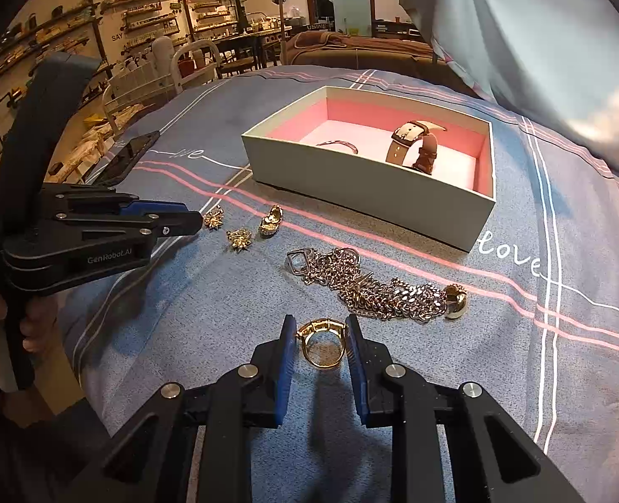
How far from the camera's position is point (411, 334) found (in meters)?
0.134

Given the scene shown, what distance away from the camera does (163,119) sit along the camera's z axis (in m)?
0.415

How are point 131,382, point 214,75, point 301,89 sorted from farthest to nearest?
point 214,75 → point 301,89 → point 131,382

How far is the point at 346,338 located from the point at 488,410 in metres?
0.070

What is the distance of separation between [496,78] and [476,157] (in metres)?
0.368

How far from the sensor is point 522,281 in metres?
0.138

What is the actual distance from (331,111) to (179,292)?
0.270m

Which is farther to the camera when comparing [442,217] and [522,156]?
[522,156]

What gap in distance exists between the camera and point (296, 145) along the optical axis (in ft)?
0.580

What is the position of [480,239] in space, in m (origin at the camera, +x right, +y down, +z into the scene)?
(0.130, -0.010, 0.165)

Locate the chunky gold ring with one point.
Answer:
[321,342]

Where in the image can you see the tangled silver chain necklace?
(373, 287)

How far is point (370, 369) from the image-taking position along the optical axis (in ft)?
0.254

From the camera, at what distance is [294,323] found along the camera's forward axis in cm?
11.6

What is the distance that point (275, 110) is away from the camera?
0.339 m

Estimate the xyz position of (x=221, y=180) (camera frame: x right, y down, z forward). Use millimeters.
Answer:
(-90, -73, 247)

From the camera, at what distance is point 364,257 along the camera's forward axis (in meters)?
0.171

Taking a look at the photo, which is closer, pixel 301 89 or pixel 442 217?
pixel 442 217

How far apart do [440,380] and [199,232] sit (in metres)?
0.204
